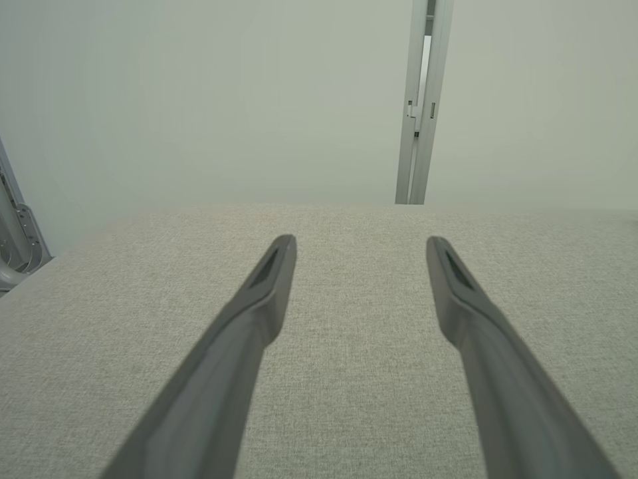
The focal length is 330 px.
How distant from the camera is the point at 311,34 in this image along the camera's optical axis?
67.8 centimetres

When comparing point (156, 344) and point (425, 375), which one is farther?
point (156, 344)

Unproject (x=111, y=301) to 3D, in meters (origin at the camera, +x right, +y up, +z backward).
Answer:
(-0.199, -0.060, -0.328)

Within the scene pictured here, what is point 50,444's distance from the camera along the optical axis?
8.48 inches

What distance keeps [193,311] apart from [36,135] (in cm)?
82.6

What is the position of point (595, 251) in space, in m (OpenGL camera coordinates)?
(0.348, -0.016, -0.371)

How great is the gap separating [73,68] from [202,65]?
11.45 inches

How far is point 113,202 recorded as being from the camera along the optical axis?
2.935ft

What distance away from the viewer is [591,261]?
0.352m

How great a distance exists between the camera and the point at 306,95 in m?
0.738

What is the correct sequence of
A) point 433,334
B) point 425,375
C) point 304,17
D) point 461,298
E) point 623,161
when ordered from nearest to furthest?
1. point 461,298
2. point 425,375
3. point 433,334
4. point 304,17
5. point 623,161

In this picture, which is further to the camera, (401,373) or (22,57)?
(22,57)

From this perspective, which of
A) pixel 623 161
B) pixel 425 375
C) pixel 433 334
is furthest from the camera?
pixel 623 161

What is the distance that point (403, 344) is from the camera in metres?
0.264

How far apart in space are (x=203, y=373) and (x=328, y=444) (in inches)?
7.11

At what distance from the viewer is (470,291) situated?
0.276ft

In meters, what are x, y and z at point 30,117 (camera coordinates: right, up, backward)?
(-0.683, 0.290, -0.793)

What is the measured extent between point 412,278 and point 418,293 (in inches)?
0.95

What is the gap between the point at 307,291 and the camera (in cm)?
32.2

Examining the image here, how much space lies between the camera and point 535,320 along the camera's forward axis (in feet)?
0.909

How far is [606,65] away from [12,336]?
43.52 inches

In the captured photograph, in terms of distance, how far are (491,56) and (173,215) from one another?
72.0cm

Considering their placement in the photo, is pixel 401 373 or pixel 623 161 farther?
pixel 623 161
